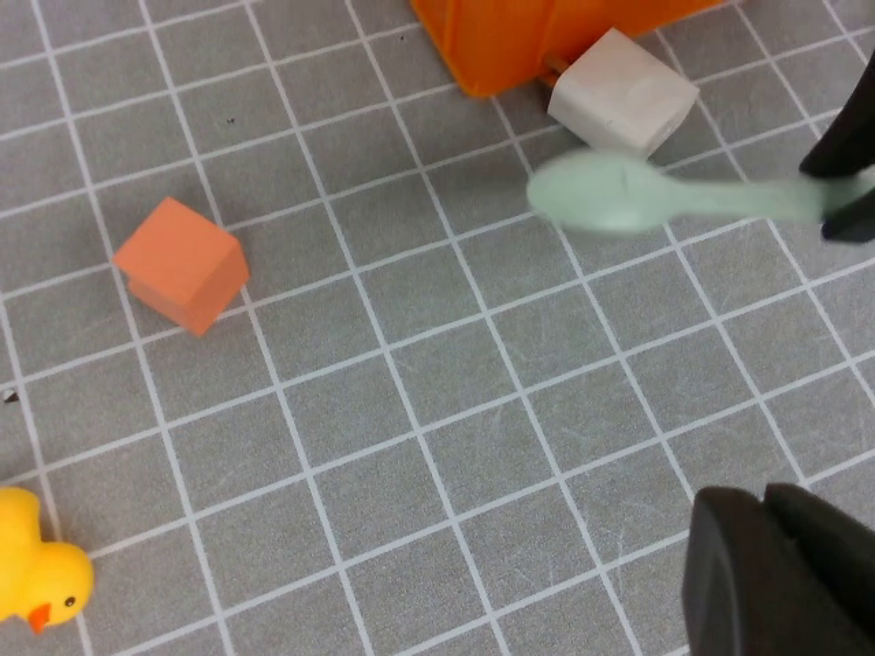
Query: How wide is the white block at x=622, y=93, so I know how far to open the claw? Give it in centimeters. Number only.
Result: 6.0
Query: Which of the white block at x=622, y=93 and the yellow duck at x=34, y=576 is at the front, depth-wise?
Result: yellow duck
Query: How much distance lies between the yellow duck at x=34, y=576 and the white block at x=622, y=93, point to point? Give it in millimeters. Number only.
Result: 332
